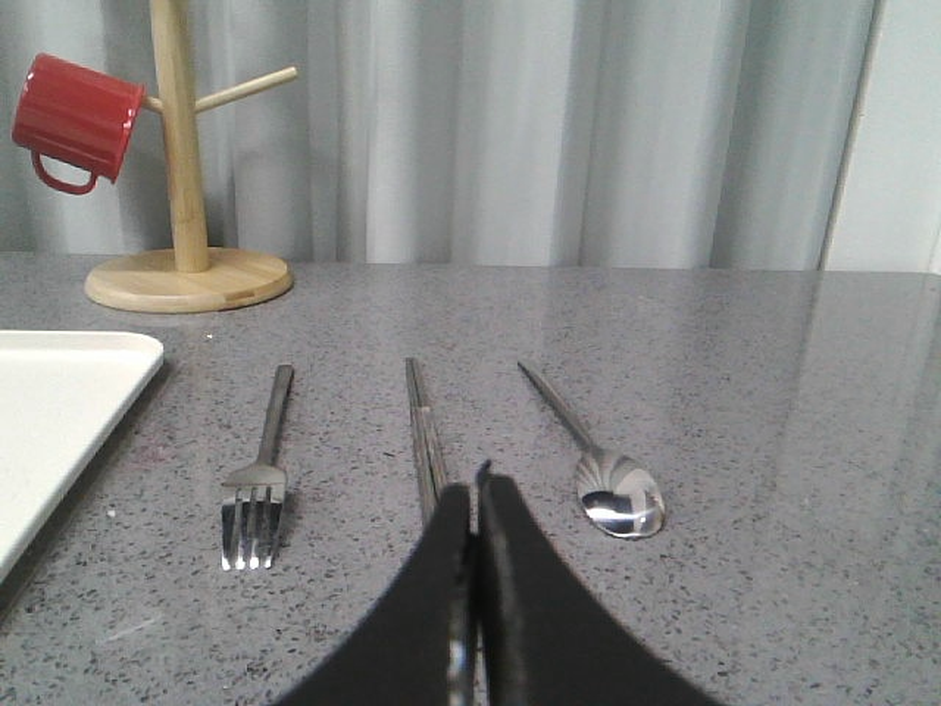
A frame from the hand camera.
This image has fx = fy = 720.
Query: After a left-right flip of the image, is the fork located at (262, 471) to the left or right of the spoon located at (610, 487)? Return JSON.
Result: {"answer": "right"}
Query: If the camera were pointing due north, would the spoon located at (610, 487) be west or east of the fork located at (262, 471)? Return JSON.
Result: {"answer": "east"}
